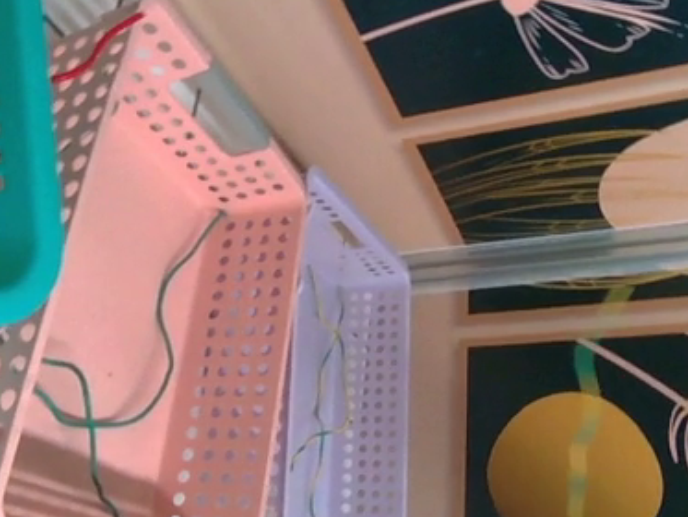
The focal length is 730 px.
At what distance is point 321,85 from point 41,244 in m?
0.44

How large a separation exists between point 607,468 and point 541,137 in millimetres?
354

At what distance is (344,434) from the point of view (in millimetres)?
743

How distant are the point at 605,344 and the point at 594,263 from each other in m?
0.10

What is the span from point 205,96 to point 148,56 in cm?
4.4

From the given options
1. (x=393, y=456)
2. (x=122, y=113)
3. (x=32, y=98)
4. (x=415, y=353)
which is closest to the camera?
(x=32, y=98)

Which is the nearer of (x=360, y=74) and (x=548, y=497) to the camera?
(x=360, y=74)

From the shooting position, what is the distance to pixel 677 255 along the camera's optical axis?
834mm

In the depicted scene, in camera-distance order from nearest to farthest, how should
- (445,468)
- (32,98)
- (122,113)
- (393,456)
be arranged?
(32,98) → (122,113) → (393,456) → (445,468)

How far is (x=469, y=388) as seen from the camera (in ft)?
2.84

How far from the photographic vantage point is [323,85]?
2.226 feet

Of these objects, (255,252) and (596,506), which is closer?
(255,252)

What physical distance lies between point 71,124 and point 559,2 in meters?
0.39

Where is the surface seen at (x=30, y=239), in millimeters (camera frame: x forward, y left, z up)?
(273, 118, 7)

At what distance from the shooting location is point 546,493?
77.8 cm

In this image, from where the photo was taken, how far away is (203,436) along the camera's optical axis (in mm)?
483

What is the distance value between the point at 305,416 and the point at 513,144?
0.34 metres

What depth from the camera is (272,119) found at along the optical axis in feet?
2.38

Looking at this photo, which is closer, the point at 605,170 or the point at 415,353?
the point at 605,170

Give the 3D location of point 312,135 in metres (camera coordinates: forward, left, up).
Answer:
(0.743, 0.032, 0.122)

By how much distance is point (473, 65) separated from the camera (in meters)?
0.64

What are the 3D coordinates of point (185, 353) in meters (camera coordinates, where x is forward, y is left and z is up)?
(0.518, 0.114, -0.068)

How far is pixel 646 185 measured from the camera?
0.77 m
